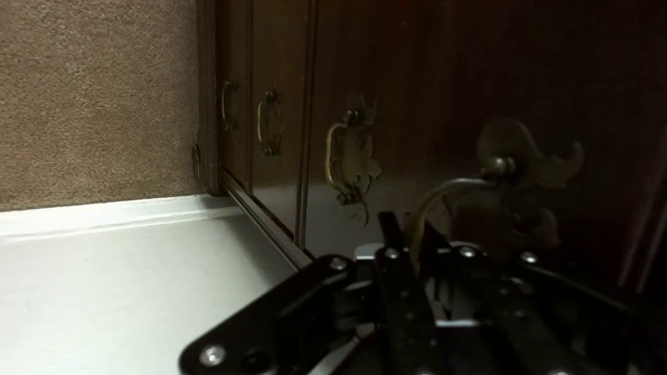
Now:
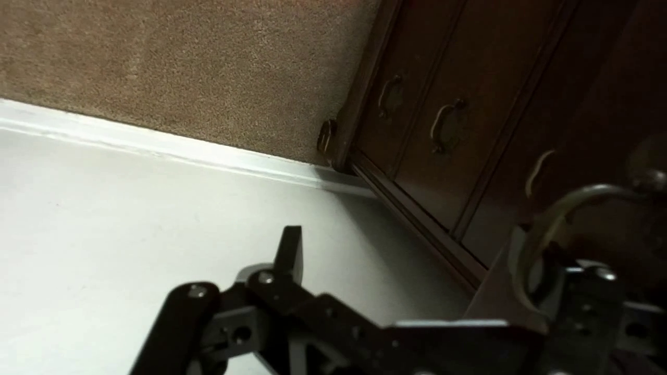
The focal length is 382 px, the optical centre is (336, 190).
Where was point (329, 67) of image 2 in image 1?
[175, 90]
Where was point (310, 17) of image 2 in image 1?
[131, 43]
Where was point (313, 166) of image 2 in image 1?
[199, 197]
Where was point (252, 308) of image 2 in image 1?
on the gripper
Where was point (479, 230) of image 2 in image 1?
[312, 229]
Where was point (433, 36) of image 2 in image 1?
[241, 31]
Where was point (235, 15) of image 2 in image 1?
[40, 63]
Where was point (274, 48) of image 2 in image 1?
[102, 87]
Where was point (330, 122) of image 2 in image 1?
[196, 146]
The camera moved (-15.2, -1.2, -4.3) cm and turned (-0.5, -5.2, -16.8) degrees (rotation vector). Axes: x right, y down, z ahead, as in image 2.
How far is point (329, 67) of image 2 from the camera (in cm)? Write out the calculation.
Match in image 1: (175, 90)
Lens distortion: small
Without the rotation = (175, 90) rotated by (0.5, 5.2, 16.8) degrees = (248, 53)
Shift in x = 248 - 329 = -81 px
Pixels from centre = 248 - 336 = -88 px
Depth = (focal length * move right - pixels from centre * move ahead) / shift = (382 * (-15.2) - (-88) * (-4.3)) / (-81) = (-5806.4 - 378.4) / (-81) = -6184.8 / (-81) = 76.4 cm
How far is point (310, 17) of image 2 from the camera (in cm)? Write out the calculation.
Match in image 1: (131, 43)
Lens distortion: small
Without the rotation = (131, 43) rotated by (0.5, 5.2, 16.8) degrees = (222, -2)
Shift in x = 222 - 310 = -88 px
Pixels from centre = 222 - 336 = -114 px
Depth = (focal length * move right - pixels from centre * move ahead) / shift = (382 * (-15.2) - (-114) * (-4.3)) / (-88) = (-5806.4 - 490.2) / (-88) = -6296.6 / (-88) = 71.6 cm
